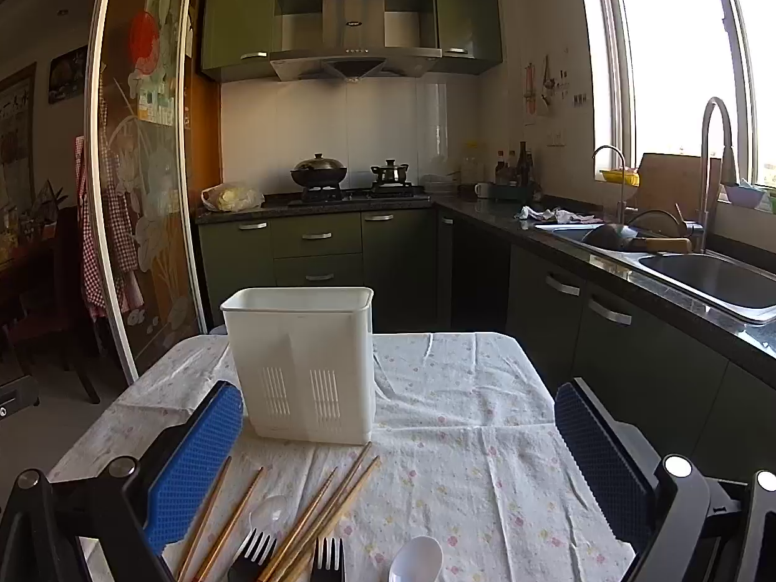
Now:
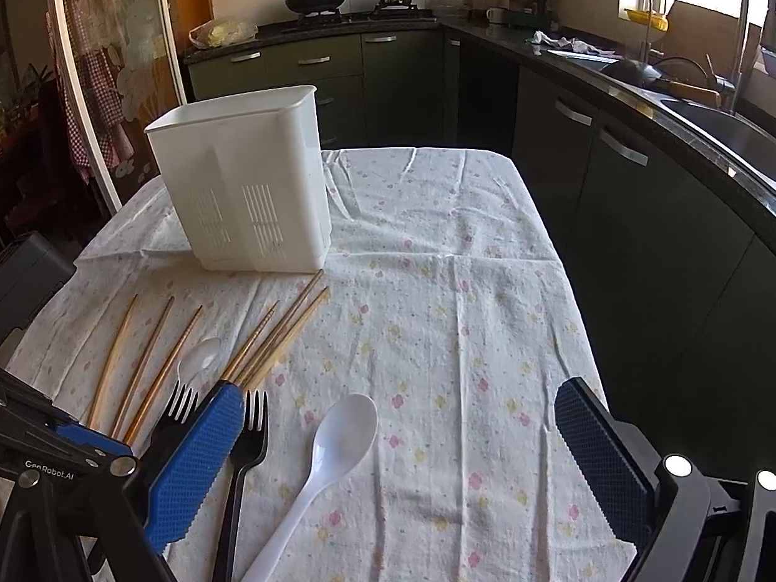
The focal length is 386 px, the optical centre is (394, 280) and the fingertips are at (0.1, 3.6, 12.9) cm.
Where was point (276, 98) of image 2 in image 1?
[338, 297]
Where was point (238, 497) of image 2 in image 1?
out of view
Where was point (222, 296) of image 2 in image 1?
[280, 461]
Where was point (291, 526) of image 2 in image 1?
out of view
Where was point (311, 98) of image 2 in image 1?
[369, 300]
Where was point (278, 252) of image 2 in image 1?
[334, 427]
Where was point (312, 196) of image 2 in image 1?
[368, 383]
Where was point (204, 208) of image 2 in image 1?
[270, 384]
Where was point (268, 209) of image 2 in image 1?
[331, 391]
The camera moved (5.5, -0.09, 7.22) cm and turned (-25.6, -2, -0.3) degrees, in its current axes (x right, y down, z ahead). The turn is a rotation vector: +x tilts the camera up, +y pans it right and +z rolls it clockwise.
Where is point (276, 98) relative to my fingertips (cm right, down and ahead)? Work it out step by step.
Match in image 1: (338, 297)
Lens distortion: too large to triangulate
Estimated depth ≈ 28.9 cm
Right of the camera ≈ -9.9 cm
Down from the camera ≈ -15.4 cm
Offset = (right, down, depth) − fingertips = (-9.9, -15.4, 28.9) − (0.1, 3.6, 12.9) = (-10.0, -19.0, 16.0) cm
Between the fingers? no
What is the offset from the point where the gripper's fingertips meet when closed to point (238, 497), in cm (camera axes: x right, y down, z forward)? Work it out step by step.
Match in image 1: out of view, so can't triangulate
Estimated depth ≈ 19.6 cm
Right of the camera ≈ -9.6 cm
Down from the camera ≈ 13.4 cm
Offset = (right, down, depth) − fingertips = (-9.6, 13.4, 19.6) − (0.1, 3.6, 12.9) = (-9.7, 9.8, 6.7) cm
Between the fingers? no
